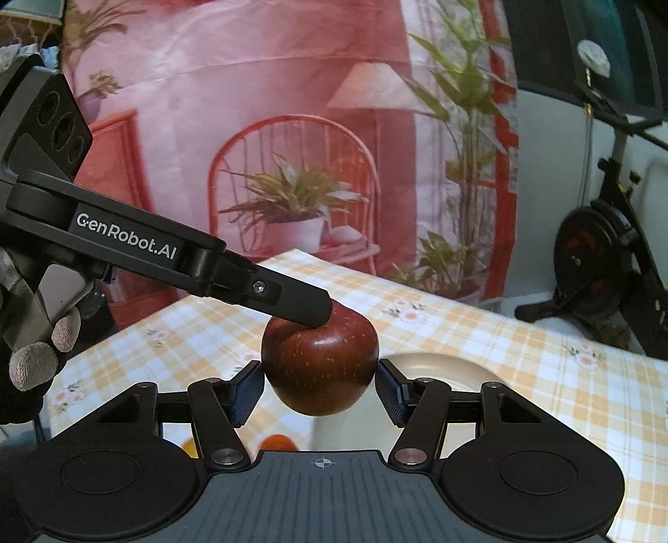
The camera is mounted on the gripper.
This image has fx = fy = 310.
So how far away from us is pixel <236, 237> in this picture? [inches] 28.3 in
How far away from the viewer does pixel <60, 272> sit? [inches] 3.3 in
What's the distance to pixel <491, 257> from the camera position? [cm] 89.5 cm
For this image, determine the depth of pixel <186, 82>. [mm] 522 mm
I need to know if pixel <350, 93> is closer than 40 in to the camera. yes
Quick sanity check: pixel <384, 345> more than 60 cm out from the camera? no
